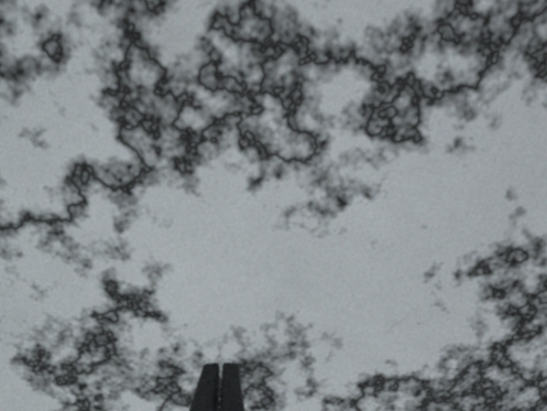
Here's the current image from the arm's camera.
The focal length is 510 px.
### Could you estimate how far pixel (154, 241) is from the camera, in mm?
156

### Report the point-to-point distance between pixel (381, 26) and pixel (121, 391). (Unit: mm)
147

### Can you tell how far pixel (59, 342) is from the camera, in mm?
170

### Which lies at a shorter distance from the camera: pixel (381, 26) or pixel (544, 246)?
pixel (381, 26)

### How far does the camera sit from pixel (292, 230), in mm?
158

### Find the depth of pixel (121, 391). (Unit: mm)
180

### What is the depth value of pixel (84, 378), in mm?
177

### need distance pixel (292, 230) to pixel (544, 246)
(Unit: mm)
79

